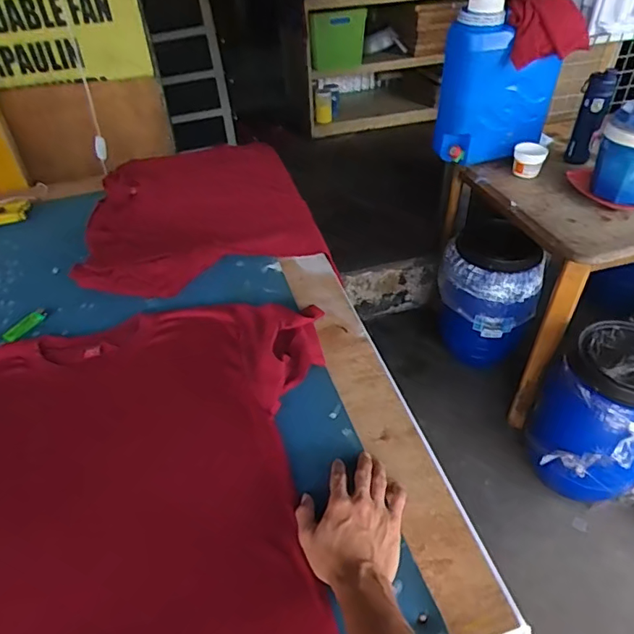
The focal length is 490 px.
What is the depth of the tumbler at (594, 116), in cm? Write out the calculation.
Opposite edges: (605, 70), (573, 164)
Real span ≈ 29.8 cm
Span in pixels = sqrt((605 - 573)^2 + (164 - 70)^2) = 99 px
Depth = focal length * real span / span in pixels = 490 * 29.8 / 99 = 147.5 cm
